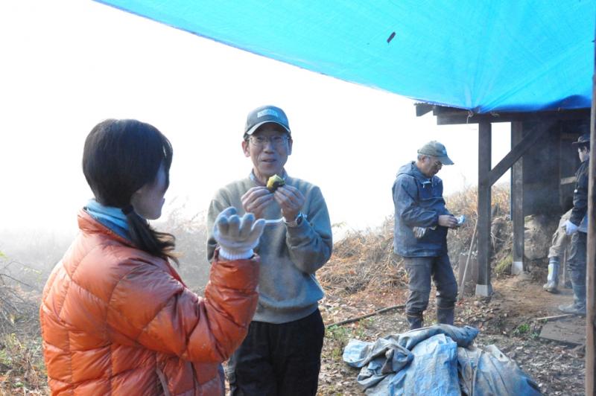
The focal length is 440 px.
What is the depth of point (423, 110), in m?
6.020
